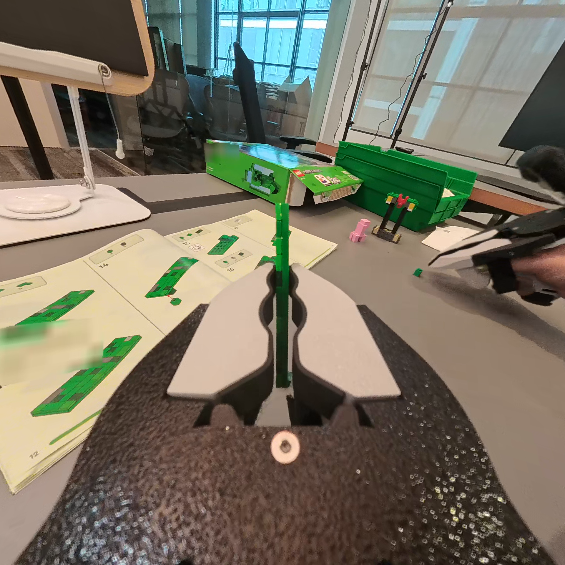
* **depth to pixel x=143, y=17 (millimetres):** 305
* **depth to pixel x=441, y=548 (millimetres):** 38
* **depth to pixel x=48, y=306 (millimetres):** 200
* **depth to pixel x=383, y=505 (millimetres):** 42
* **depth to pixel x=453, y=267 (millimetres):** 326
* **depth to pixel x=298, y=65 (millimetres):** 3923
